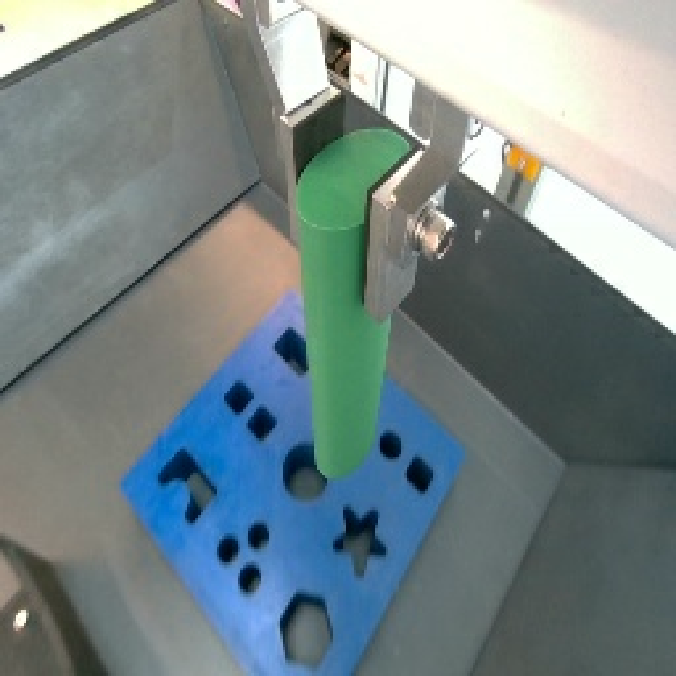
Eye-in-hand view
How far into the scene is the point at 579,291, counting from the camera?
0.373 metres
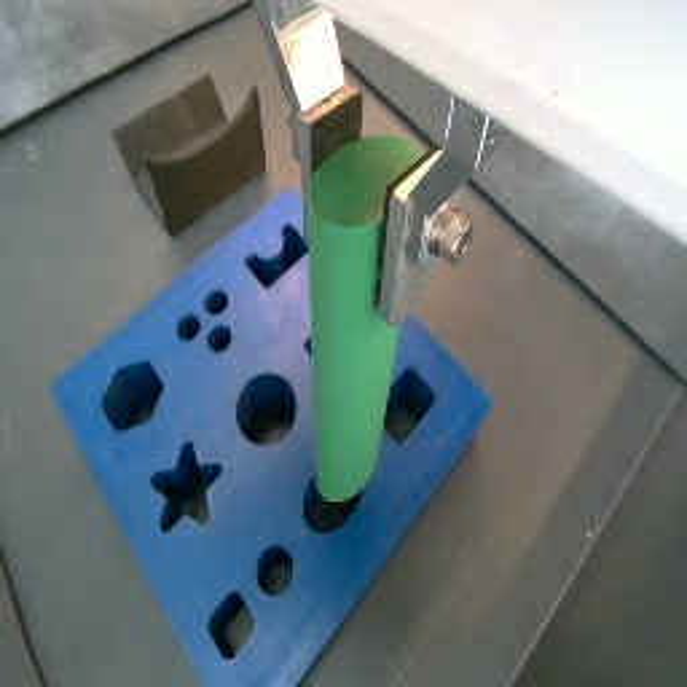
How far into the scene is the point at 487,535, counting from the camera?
0.317 metres
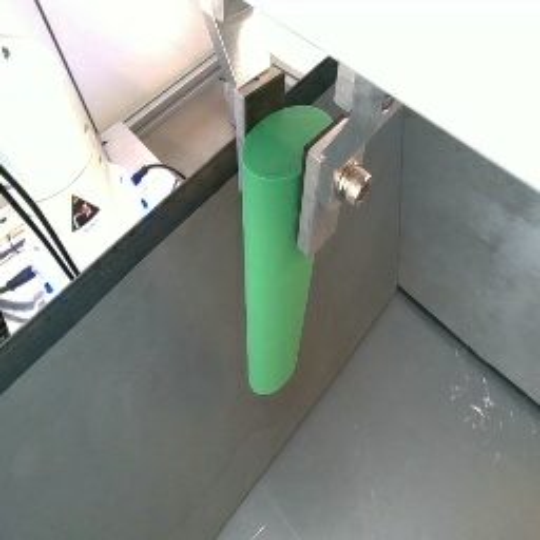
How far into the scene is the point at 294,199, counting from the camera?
0.138 metres
